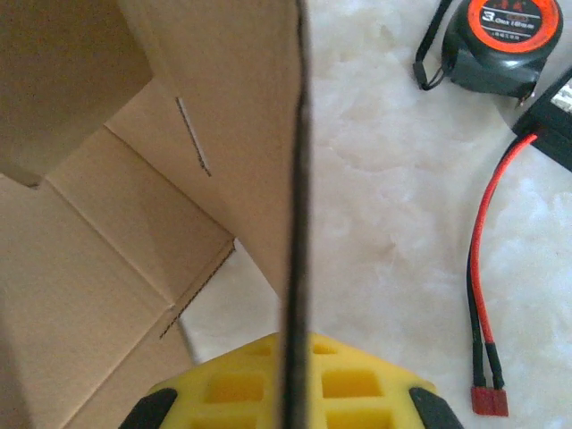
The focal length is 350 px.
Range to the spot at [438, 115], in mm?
209 mm.
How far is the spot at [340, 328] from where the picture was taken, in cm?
17.5 cm.
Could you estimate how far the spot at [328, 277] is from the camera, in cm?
18.4 cm.
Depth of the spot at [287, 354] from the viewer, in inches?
3.0 in.
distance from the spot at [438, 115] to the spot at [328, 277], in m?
0.118 m.
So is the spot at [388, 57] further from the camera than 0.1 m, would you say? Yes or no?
Yes.
